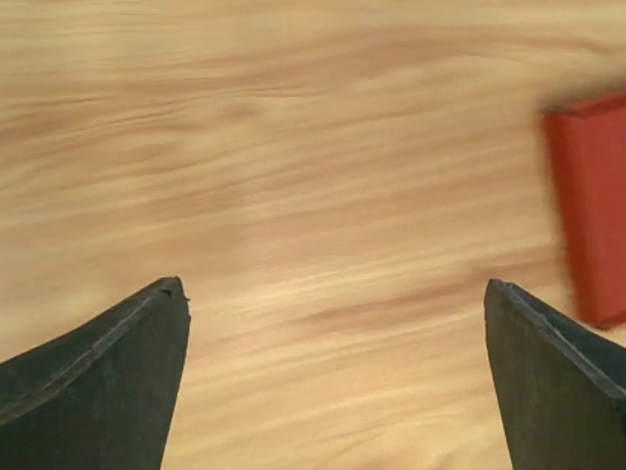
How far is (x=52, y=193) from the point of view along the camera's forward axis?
299 millimetres

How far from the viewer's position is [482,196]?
0.36m

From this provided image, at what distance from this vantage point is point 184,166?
314mm

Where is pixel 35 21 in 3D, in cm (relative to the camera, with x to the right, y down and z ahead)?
(-12.2, -9.4, 28.9)

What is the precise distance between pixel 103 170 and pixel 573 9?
0.27 meters

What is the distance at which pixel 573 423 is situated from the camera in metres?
0.09

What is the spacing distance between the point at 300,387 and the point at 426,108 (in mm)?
162

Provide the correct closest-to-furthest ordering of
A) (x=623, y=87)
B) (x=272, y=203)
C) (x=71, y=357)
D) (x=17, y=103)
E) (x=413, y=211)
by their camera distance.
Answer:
1. (x=71, y=357)
2. (x=17, y=103)
3. (x=272, y=203)
4. (x=413, y=211)
5. (x=623, y=87)

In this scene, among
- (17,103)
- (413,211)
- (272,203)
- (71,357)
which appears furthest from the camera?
(413,211)

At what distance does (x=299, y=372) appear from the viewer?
0.34 metres

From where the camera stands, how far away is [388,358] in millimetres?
354

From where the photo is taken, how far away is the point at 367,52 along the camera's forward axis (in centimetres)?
33.2

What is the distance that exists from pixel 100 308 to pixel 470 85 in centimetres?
22.2

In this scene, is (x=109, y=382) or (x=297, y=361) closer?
(x=109, y=382)

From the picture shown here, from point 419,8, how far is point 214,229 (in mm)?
157

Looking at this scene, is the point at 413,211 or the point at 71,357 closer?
the point at 71,357

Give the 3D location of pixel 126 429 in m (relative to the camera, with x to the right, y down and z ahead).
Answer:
(-0.031, 0.032, 0.109)

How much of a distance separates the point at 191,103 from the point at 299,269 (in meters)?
0.10

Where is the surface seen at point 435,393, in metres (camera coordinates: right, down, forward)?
(0.069, 0.088, 0.364)

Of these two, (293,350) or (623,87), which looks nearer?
(293,350)

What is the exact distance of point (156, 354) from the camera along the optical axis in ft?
0.41

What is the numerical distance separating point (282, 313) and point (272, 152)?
0.268ft

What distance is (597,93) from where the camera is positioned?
14.65 inches
